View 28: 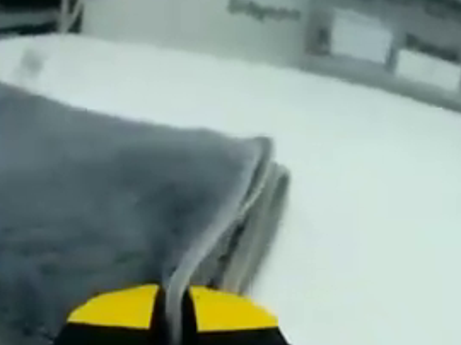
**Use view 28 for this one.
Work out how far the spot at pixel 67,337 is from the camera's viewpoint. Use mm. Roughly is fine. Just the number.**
75

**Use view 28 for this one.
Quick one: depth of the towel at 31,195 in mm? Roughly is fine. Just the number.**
149

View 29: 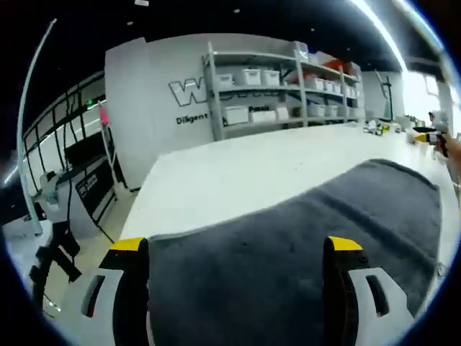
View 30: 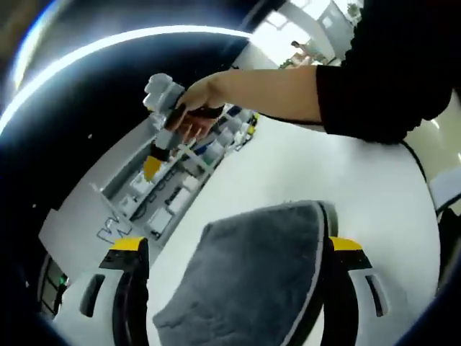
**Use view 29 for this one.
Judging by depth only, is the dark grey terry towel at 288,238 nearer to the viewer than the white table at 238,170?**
Yes.

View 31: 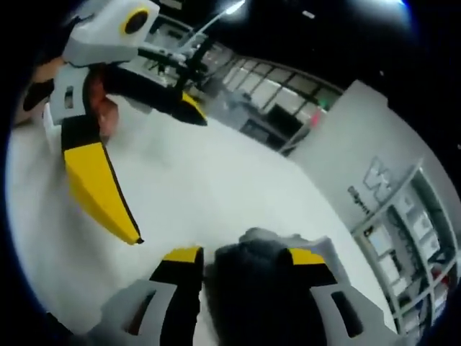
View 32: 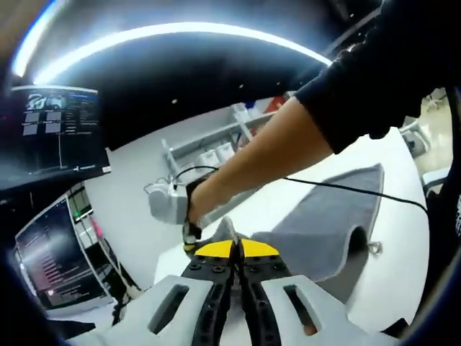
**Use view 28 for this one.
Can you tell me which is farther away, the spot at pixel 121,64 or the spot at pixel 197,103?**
spot at pixel 121,64

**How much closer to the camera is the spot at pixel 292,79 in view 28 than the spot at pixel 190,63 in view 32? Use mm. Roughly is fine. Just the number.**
1197

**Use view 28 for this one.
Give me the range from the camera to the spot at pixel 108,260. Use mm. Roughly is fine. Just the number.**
128

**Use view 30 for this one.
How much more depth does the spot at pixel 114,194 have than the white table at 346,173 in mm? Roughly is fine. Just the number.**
1856

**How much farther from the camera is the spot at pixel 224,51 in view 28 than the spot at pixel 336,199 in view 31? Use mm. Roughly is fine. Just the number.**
465

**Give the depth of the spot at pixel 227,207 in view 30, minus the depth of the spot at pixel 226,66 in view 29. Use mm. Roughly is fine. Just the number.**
-1708

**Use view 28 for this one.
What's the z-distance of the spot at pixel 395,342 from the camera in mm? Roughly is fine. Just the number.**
143

